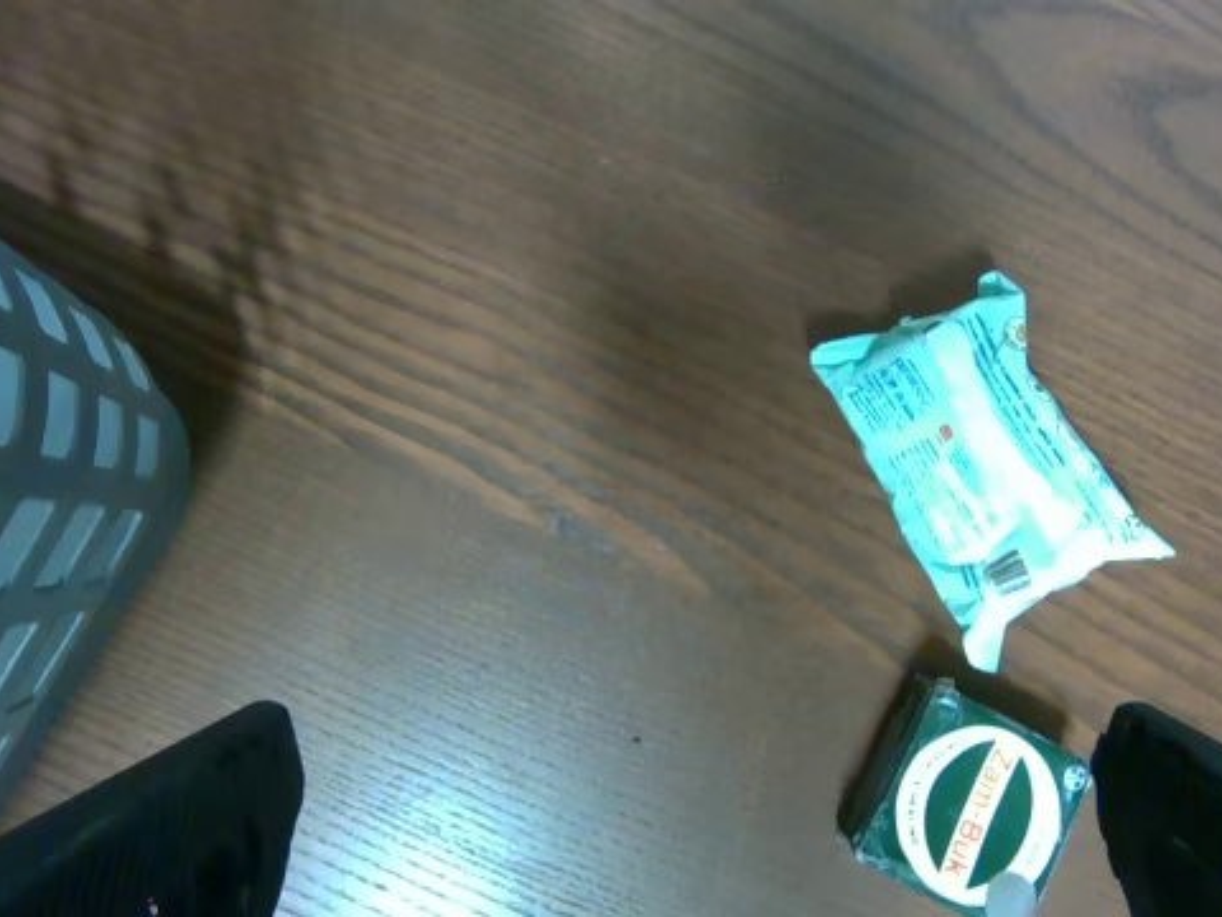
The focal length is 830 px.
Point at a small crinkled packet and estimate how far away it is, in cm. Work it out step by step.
Position in the image: (1017, 518)
Edge pixels: (919, 320), (1061, 587)
Apparent size = sqrt((1061 - 919)^2 + (587 - 320)^2) = 302 px
Physical size: about 10.0 cm
Depth = focal length * physical size / apparent size = 830 * 10.0 / 302 = 27.5 cm
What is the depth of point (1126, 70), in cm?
34.1
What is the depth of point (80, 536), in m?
0.214
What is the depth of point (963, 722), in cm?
27.1
